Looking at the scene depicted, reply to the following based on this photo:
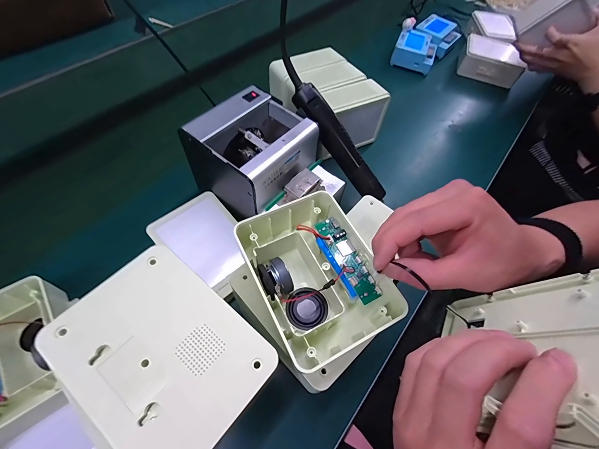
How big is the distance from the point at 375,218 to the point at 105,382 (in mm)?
344

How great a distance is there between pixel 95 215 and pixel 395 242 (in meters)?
0.634

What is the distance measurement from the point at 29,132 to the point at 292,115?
53.4cm

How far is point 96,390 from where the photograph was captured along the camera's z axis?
7.09 inches

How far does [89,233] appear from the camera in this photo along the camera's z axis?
579 mm

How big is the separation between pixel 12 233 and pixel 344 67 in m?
0.635

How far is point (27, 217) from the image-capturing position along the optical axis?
510 mm

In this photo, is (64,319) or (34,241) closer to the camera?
(64,319)

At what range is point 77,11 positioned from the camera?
69.6 centimetres

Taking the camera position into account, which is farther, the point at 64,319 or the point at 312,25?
the point at 312,25

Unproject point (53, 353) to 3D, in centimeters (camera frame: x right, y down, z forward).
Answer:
(-16.2, 8.5, 19.0)

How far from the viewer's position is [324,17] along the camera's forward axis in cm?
146.3

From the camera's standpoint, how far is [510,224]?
200 mm

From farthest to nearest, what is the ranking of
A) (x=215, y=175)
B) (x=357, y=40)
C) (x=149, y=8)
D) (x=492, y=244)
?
(x=357, y=40) → (x=149, y=8) → (x=215, y=175) → (x=492, y=244)

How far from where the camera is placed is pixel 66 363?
0.187m

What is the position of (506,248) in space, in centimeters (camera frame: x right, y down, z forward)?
(14.8, 1.7, 19.8)

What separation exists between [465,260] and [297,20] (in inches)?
67.71

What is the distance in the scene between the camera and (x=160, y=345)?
0.653ft

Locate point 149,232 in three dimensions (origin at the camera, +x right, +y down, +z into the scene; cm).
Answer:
(-19.1, 1.0, 36.8)

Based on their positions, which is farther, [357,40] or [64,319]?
[357,40]

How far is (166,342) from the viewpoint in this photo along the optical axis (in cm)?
20.0

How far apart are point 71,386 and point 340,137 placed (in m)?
0.381

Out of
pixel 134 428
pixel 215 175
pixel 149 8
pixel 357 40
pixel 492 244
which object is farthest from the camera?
pixel 357 40
